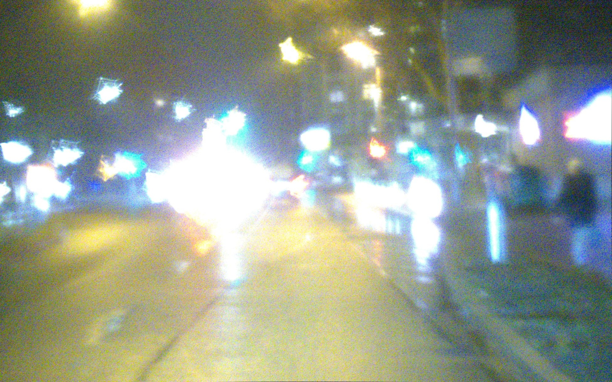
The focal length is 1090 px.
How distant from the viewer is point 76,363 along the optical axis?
860cm

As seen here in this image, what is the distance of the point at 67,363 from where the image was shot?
27.6ft

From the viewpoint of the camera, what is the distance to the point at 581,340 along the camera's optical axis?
355 inches

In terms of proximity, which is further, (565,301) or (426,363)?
(565,301)

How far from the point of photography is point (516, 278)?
1378 centimetres

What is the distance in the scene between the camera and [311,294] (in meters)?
13.5

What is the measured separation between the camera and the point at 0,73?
56.2m

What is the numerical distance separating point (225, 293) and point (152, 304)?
1.42 metres

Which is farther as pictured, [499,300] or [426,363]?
[499,300]

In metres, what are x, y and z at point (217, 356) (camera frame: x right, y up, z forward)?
(-0.70, -1.35, 8.78)

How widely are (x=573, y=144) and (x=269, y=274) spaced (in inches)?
761

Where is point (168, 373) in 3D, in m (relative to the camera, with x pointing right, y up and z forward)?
(-1.00, -1.37, 8.05)

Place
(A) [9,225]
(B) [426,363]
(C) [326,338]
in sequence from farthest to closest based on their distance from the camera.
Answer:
(A) [9,225]
(C) [326,338]
(B) [426,363]

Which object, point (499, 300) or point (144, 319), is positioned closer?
point (144, 319)

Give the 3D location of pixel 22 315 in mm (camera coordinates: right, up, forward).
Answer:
(-2948, -1334, 11435)

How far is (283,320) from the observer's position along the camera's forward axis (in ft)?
36.5

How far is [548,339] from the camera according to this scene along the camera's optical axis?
358 inches

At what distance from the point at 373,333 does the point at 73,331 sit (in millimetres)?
2816

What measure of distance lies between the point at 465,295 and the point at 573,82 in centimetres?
2144

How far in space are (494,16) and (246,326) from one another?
315 inches

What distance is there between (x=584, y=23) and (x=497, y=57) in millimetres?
27087

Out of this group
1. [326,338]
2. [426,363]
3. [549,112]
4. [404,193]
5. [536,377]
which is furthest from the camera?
[404,193]

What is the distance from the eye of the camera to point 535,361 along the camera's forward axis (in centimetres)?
826
